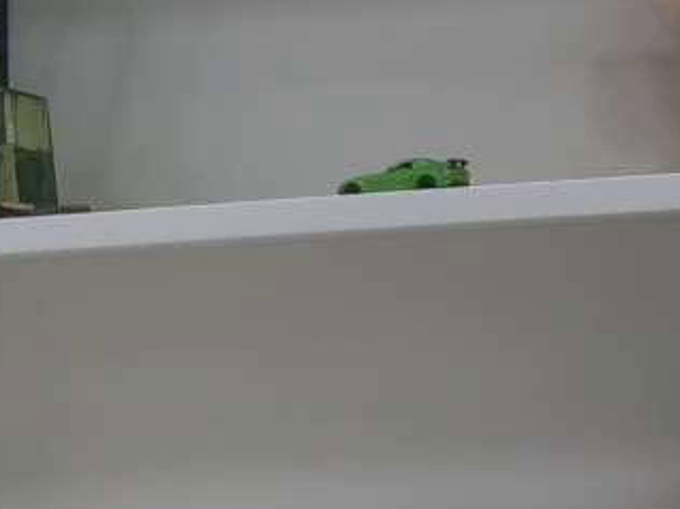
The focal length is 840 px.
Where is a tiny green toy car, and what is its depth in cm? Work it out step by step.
Location: (409, 172)
Opposite edges: (353, 178), (468, 171)
Apparent size = √((468 − 353)² + (178 − 171)²) = 115 px
Actual size ≈ 7.2 cm
Distance = focal length × actual size ÷ apparent size = 840 × 7.2 ÷ 115 = 52.6 cm
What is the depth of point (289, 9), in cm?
64.4
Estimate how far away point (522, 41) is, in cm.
64.3
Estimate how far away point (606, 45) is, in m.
0.642
